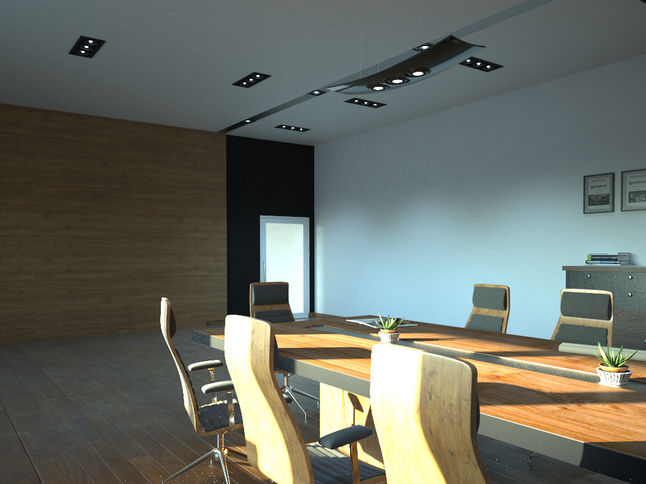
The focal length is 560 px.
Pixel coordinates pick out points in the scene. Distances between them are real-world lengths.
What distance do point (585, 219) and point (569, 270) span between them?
1.02 m

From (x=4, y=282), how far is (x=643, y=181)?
29.7ft

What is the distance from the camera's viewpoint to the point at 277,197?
11.6 meters

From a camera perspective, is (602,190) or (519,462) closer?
(519,462)

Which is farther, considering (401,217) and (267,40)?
(401,217)

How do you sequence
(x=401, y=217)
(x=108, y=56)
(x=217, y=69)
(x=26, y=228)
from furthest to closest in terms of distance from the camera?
(x=401, y=217), (x=26, y=228), (x=217, y=69), (x=108, y=56)

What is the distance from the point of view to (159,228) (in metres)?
10.1

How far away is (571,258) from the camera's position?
731 cm

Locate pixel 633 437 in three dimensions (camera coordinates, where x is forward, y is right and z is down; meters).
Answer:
(1.78, 0.99, 0.54)

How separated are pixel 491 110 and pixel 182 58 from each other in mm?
4493

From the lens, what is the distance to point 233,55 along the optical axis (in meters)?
6.57

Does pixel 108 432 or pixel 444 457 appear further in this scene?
pixel 108 432

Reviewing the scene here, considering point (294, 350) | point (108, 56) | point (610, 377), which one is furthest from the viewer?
point (108, 56)

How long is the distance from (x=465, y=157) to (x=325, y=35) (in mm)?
3611

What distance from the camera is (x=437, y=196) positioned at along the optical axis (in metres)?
9.21

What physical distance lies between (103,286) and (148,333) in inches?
43.7

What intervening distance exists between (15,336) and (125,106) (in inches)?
158

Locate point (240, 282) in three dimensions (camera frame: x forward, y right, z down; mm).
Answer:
(11140, -1654, 284)

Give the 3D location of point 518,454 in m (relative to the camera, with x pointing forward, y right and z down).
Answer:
(3.84, 1.35, 1.29)

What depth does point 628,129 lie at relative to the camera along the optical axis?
22.0 feet

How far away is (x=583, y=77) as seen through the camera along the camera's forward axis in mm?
7145

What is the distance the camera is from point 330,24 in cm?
569

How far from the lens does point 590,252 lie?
23.3ft
